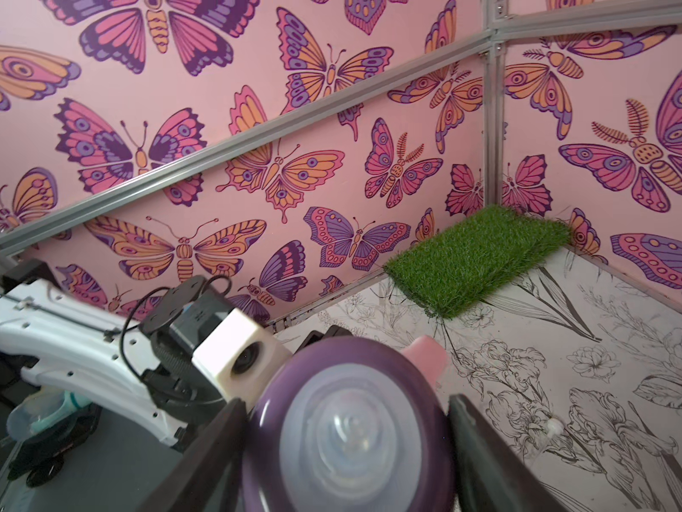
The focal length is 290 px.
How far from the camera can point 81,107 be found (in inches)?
18.51

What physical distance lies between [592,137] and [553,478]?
0.516 metres

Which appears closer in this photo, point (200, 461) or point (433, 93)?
point (200, 461)

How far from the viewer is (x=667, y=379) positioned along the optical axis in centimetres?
39.8

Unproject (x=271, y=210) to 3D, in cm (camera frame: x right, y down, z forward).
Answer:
(-15.4, -9.5, 64.4)

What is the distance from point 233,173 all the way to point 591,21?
25.09 inches

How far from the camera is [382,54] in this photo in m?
0.556

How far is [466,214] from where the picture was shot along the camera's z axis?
2.690 feet

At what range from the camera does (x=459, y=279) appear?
586 millimetres

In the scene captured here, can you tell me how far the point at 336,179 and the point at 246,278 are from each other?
1.025 feet

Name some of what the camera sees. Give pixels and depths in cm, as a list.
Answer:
- purple nipple collar (345,426): 8.7 cm

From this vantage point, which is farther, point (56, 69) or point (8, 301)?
point (56, 69)

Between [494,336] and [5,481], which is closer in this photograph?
[494,336]

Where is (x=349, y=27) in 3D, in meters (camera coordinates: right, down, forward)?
(0.016, -0.389, 0.520)

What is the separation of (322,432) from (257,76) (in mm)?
575

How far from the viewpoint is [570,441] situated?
38.4cm

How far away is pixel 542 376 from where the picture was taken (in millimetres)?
450

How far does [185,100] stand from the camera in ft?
1.655
